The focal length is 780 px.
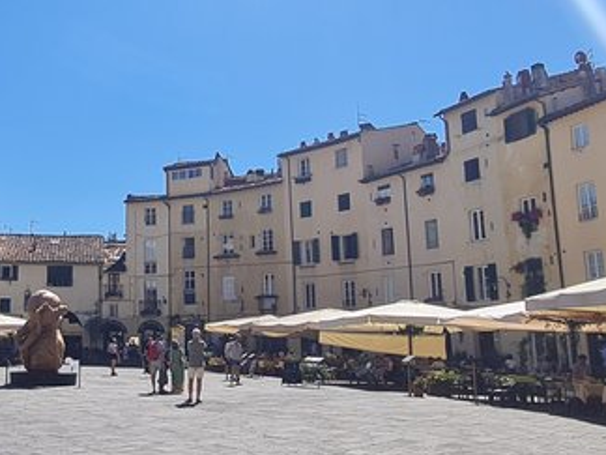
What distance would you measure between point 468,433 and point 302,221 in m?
36.2

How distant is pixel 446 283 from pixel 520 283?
15.7 feet

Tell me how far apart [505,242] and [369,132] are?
13099 millimetres

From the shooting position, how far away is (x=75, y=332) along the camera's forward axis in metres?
55.5

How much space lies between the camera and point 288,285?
5016 centimetres

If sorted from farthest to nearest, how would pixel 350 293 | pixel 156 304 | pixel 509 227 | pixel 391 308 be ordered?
pixel 156 304 > pixel 350 293 > pixel 509 227 > pixel 391 308

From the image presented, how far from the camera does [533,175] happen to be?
35.1 meters

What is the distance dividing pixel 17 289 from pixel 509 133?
35.8 m

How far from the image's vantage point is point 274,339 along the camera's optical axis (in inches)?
2064

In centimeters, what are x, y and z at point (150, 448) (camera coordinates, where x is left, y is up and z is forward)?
(204, -292, 1016)

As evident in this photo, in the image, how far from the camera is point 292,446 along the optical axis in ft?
35.6

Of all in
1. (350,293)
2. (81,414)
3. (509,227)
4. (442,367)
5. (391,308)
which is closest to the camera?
(81,414)

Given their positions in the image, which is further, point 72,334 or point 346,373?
point 72,334

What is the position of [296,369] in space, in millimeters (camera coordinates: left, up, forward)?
(494, -5027, 28676)

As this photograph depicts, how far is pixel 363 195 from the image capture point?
45616 millimetres

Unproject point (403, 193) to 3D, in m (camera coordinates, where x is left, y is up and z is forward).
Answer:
(-4.58, 1.77, 42.96)

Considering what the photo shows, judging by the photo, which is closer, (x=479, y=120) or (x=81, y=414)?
(x=81, y=414)

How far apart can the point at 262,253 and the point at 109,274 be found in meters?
13.3

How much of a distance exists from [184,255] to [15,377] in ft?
103

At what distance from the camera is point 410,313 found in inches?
834

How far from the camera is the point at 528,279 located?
35202 millimetres

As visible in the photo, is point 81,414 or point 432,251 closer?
point 81,414

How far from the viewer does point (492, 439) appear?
1255cm
